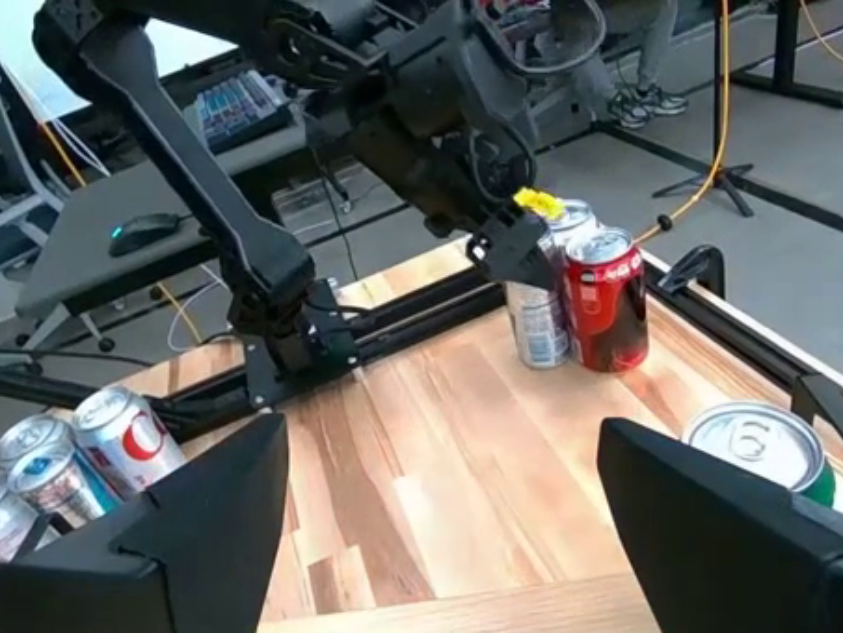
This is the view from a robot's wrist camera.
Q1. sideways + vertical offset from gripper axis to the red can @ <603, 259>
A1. right 15.2 centimeters, then down 5.8 centimeters

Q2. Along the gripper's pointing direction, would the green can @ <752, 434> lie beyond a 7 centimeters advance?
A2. yes

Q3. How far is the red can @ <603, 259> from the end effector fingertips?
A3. 41.7 centimeters

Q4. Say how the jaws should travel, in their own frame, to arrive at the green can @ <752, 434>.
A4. right 14.3 centimeters, then down 7.8 centimeters, then forward 13.6 centimeters

